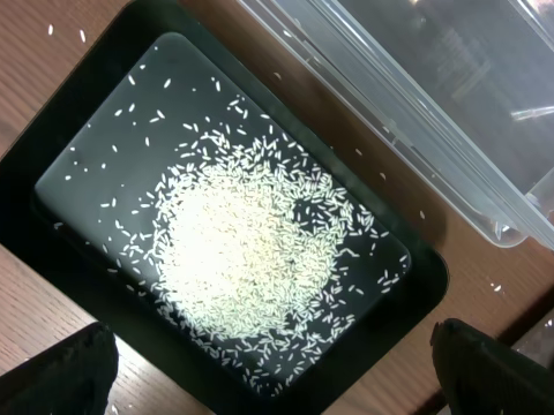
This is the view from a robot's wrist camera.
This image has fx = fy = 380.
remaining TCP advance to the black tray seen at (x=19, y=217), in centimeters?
16.1 cm.

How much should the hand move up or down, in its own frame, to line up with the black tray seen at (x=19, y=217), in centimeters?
Down 4.9 cm.

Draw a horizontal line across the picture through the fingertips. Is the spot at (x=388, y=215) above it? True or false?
True.

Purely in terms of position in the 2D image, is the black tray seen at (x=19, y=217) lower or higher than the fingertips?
Higher.

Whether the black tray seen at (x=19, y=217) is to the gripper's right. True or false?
False.

